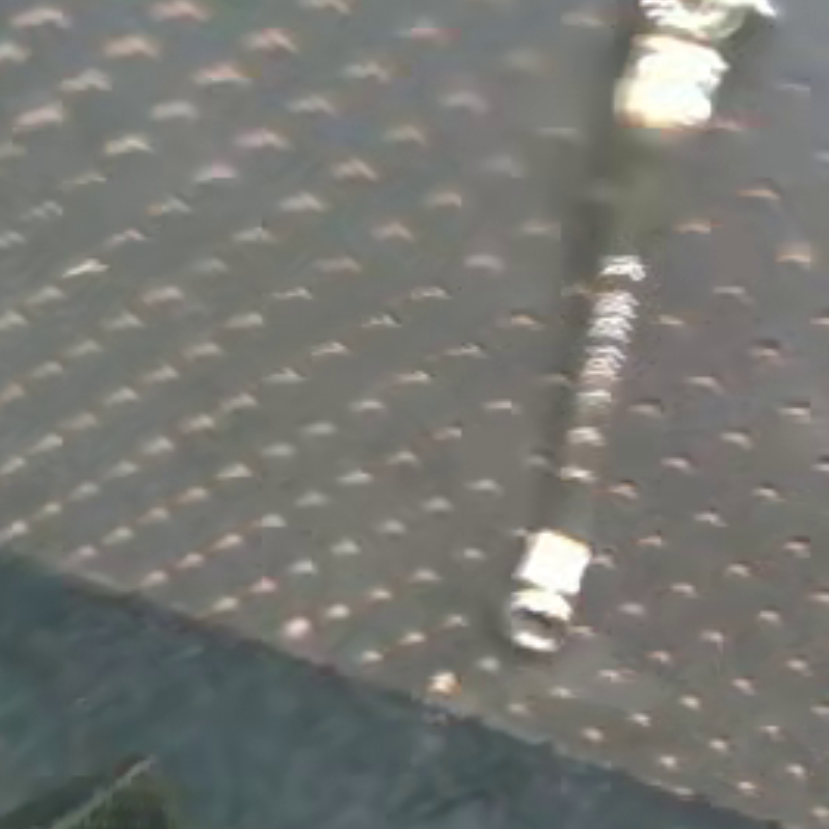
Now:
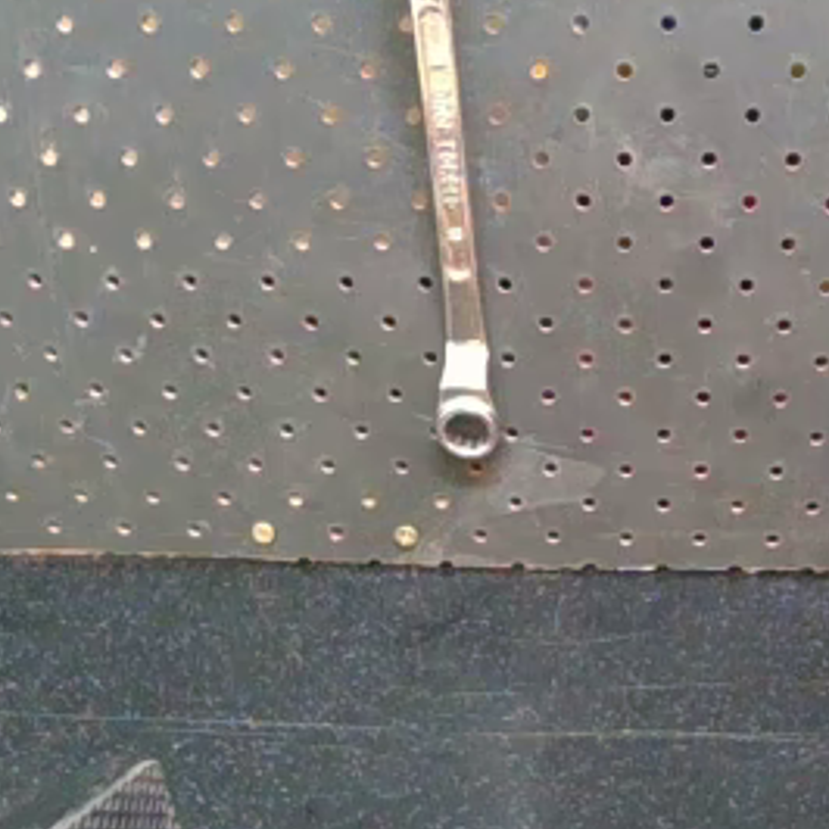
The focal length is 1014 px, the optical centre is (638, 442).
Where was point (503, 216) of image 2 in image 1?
[647, 420]
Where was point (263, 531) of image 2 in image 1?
[298, 626]
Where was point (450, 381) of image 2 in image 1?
[532, 570]
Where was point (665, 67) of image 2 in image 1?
out of view
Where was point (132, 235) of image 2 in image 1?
[240, 308]
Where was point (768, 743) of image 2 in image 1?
out of view
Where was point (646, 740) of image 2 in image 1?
out of view
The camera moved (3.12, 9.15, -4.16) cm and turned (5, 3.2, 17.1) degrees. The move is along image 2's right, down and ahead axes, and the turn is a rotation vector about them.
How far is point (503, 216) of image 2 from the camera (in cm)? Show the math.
In image 1: (647, 420)
Lens distortion: small
With the camera's turn undone = (647, 420) rotated by (-5, -3.2, -17.1) degrees = (597, 514)
Disparity in y = 514 − 216 = 298 px
Pixels from centre = 514 − 442 = 72 px
Depth = (focal length × move down − pixels from centre × move ahead) ÷ disparity = (1014 × 9.15 − 72 × (-4.16)) ÷ 298 = (9278.1 − (-299.52)) ÷ 298 = 9577.62 ÷ 298 = 32.1 cm
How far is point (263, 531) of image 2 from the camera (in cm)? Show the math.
In image 1: (298, 626)
Lens distortion: small
With the camera's turn undone = (298, 626) rotated by (-5, -3.2, -17.1) degrees = (312, 828)
Disparity in y = 828 − 531 = 297 px
Pixels from centre = 828 − 442 = 386 px
Depth = (focal length × move down − pixels from centre × move ahead) ÷ disparity = (1014 × 9.15 − 386 × (-4.16)) ÷ 297 = (9278.1 − (-1605.76)) ÷ 297 = 10883.86 ÷ 297 = 36.6 cm
